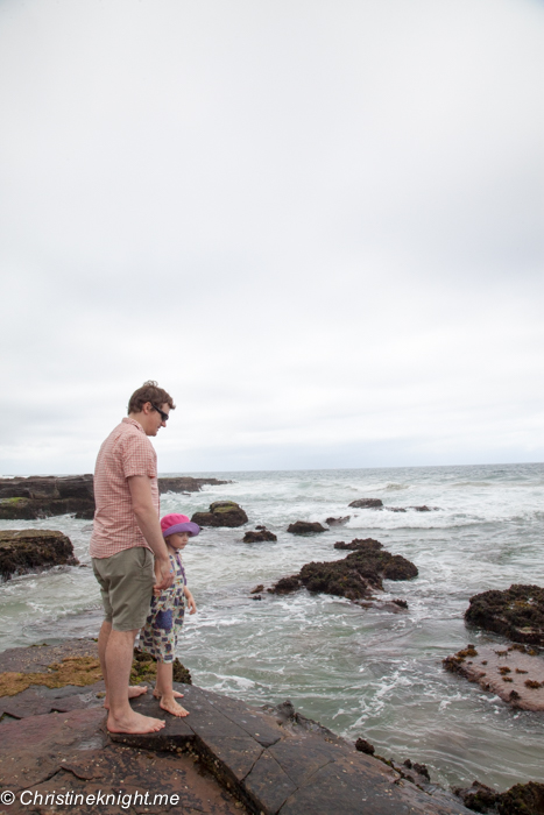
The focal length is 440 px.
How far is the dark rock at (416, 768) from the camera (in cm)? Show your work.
Edge pixels: (403, 762), (430, 778)
True size ≈ 24.8 cm
Size in the image = √((430 − 403)² + (778 − 762)²) = 31 px
Depth = focal length × true size / size in the image = 440 × 24.8 / 31 = 352.0 cm
